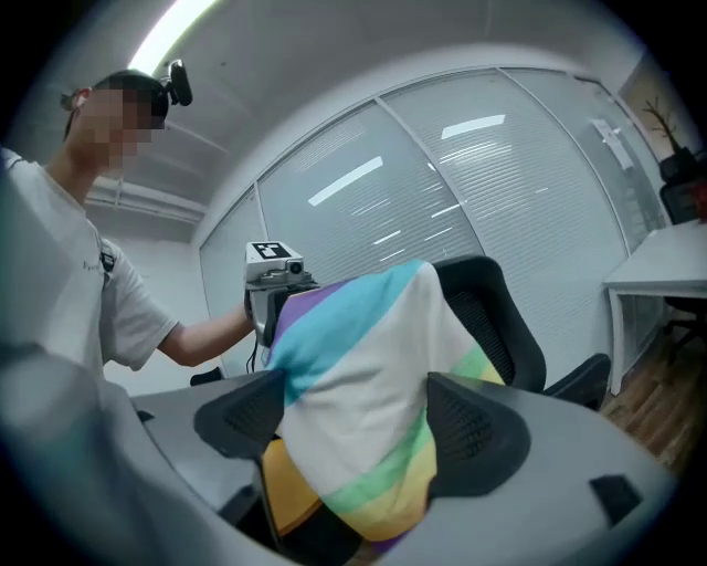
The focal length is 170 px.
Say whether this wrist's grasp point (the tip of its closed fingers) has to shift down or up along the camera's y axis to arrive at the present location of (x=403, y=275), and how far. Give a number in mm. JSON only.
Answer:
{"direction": "up", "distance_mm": 60}

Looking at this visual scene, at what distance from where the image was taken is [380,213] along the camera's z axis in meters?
0.766

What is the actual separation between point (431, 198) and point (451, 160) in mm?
242

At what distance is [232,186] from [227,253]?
2.087ft

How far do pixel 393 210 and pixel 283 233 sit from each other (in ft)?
2.222

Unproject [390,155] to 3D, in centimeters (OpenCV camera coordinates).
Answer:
(19.8, -69.8, 73.4)

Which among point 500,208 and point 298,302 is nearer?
point 298,302

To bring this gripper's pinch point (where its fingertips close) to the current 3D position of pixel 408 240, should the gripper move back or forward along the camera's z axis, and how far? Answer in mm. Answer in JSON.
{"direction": "forward", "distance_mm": 620}

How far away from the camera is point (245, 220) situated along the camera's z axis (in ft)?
3.700

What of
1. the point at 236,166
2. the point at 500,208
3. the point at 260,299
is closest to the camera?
the point at 260,299

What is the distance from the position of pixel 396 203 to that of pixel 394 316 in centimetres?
79.5

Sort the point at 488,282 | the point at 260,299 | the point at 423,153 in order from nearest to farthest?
1. the point at 488,282
2. the point at 260,299
3. the point at 423,153

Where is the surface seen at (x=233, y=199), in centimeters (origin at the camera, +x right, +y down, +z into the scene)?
(-103.5, -76.6, 117.1)

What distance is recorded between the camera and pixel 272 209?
102.2cm

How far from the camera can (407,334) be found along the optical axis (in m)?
0.085

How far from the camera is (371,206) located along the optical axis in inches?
30.73

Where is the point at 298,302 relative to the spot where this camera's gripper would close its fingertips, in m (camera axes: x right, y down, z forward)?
(-0.029, -0.043, 0.001)

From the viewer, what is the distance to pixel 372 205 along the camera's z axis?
779mm

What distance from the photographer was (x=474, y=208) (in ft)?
2.006

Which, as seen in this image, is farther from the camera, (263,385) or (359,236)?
(359,236)

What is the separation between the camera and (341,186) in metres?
0.836

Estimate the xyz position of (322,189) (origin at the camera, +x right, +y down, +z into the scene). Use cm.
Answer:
(-17.9, -56.9, 87.9)

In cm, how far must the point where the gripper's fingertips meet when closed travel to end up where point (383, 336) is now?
4.2

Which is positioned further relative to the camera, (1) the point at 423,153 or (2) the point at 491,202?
(1) the point at 423,153

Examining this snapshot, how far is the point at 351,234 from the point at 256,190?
913mm

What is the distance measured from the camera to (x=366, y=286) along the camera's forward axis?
0.331 feet

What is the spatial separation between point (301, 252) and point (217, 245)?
3.424 feet
